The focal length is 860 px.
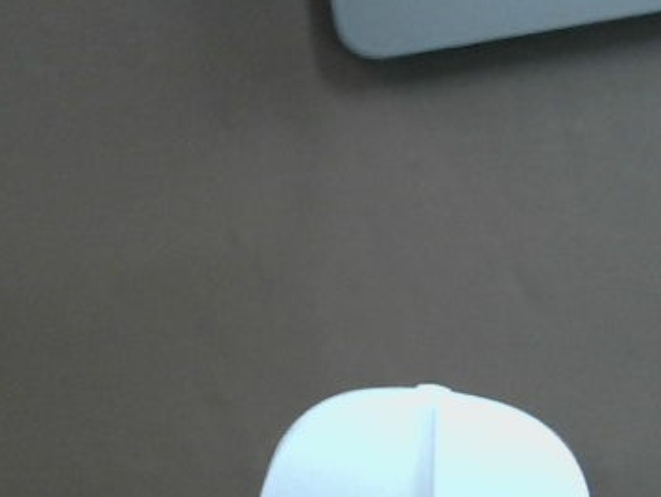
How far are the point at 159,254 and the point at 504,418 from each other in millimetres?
99

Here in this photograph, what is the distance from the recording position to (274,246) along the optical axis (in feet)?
0.661

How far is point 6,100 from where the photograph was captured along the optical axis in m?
0.197

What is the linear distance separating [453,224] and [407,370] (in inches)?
1.44

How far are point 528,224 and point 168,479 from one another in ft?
0.343

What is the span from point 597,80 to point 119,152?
11.4 centimetres

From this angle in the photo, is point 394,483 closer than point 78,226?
Yes

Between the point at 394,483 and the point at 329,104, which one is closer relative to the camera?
the point at 394,483

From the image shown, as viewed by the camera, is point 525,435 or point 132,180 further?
point 132,180

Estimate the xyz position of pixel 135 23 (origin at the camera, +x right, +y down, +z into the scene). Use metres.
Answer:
(-0.045, -0.052, 0.197)

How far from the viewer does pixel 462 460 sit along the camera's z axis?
0.421 feet

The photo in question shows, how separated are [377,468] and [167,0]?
12.1 centimetres

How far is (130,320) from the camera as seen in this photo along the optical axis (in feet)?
0.657

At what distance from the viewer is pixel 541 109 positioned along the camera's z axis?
0.204 m

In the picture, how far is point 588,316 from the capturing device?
20.7 centimetres

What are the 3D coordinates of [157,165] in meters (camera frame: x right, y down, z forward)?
(-0.040, -0.019, 0.199)

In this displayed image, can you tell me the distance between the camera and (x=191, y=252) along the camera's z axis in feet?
0.658

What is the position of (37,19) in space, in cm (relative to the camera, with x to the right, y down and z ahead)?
(-6.7, -5.2, 19.6)

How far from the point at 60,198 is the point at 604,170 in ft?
0.421

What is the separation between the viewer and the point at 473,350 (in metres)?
0.205

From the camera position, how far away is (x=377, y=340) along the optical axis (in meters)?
0.204
